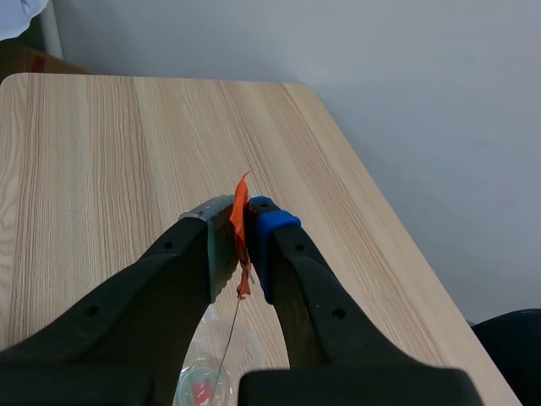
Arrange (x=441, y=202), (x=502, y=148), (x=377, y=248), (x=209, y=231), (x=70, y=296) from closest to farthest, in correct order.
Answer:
1. (x=209, y=231)
2. (x=70, y=296)
3. (x=377, y=248)
4. (x=502, y=148)
5. (x=441, y=202)

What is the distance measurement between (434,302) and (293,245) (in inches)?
19.37

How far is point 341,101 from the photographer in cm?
78.3

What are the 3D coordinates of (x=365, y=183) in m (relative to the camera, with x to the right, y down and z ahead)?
(0.170, -0.034, 0.623)

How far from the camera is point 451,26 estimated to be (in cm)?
61.9

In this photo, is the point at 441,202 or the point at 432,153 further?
the point at 441,202

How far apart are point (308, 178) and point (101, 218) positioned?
0.333 meters

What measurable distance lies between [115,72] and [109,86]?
376 mm

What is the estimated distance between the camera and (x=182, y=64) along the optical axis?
82.7cm

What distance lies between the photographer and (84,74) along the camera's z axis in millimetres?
882

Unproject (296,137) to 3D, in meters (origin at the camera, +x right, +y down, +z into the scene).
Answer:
(0.041, -0.125, 0.650)

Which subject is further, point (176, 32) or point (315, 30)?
point (176, 32)

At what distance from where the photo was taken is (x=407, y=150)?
825 mm

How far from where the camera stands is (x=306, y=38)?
0.708 metres

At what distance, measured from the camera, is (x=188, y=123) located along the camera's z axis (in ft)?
1.945

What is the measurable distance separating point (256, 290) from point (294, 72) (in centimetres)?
53.6

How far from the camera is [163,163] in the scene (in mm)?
522

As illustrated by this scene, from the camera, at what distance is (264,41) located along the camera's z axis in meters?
0.735

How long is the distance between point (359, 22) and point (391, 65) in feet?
0.369

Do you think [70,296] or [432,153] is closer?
[70,296]

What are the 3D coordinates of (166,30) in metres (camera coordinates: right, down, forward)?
(-0.259, -0.404, 0.776)

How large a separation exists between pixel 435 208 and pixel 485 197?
0.124 m

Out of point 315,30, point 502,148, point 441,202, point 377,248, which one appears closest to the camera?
point 377,248
